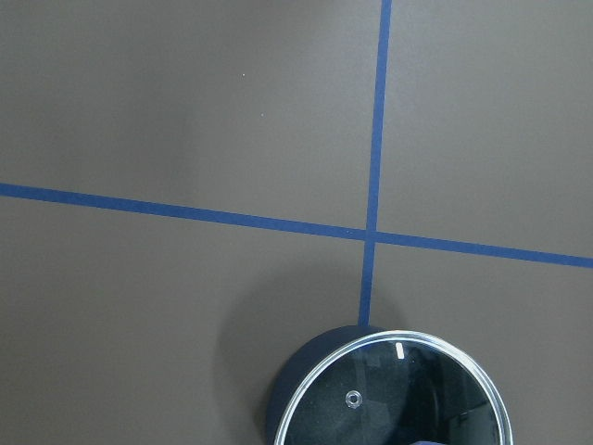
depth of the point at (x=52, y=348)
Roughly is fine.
34 centimeters.

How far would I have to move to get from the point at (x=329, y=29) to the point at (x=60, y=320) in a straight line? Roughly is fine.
35 centimeters.

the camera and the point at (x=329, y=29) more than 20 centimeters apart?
Yes.

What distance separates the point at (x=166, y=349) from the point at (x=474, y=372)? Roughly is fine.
24 centimeters.

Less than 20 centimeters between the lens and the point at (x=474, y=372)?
No.

